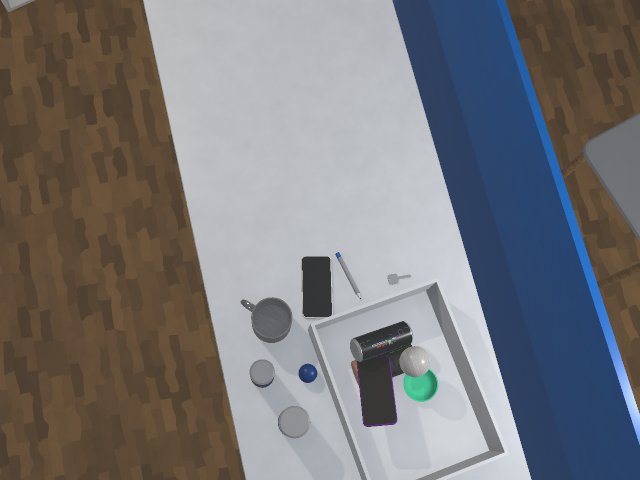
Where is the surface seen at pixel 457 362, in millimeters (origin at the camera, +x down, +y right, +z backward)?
(278, 312, -1758)

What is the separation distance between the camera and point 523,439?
2.285 metres

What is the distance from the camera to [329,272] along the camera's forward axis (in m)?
1.808

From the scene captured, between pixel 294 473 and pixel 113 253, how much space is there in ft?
4.020

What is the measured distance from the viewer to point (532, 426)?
7.162 ft

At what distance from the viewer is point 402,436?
1.737 meters

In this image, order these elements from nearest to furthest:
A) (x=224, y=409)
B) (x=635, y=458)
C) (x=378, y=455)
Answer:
(x=635, y=458) < (x=378, y=455) < (x=224, y=409)

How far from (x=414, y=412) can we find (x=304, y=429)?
0.283 meters

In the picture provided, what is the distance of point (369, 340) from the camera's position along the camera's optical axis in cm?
166.3

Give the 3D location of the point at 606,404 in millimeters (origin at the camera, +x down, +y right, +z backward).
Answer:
(357, 622, -1683)

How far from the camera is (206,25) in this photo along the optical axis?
1941 mm

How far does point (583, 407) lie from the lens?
1.807 metres

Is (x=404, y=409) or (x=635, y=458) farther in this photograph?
(x=404, y=409)

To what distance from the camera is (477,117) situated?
81.73 inches

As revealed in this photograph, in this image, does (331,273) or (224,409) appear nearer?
(331,273)

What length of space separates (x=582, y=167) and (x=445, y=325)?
1.346 meters

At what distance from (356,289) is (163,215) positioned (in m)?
1.097
